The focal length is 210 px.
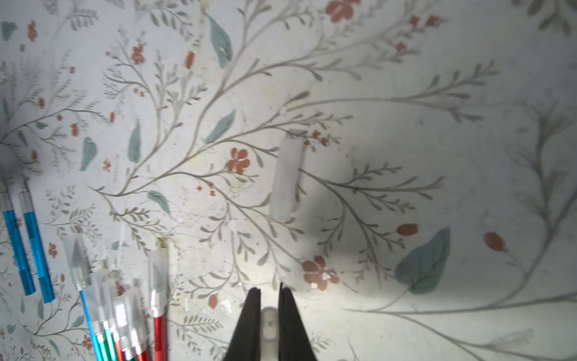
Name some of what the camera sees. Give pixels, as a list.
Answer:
- cap [269, 321]

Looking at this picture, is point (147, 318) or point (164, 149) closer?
point (164, 149)

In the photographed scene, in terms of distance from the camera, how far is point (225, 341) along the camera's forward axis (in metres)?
0.15

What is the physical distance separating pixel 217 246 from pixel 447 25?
0.16 m

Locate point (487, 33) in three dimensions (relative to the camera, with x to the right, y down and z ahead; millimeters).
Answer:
(77, -53, 89)

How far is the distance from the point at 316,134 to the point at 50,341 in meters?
0.37

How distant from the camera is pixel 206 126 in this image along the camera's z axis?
0.13 meters

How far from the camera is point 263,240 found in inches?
5.06

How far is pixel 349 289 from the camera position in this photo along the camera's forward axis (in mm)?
116

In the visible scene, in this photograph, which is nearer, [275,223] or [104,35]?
[275,223]

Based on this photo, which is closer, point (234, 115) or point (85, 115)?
point (234, 115)

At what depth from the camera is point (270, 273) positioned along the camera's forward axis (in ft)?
0.42

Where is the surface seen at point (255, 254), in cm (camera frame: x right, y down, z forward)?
(-2.1, 4.2, 13.1)

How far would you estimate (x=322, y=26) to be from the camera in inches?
4.18

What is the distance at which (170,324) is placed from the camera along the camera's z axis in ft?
0.53

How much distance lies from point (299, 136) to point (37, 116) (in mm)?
266

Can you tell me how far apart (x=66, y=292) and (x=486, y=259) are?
1.120 ft

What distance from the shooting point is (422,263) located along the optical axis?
105 mm
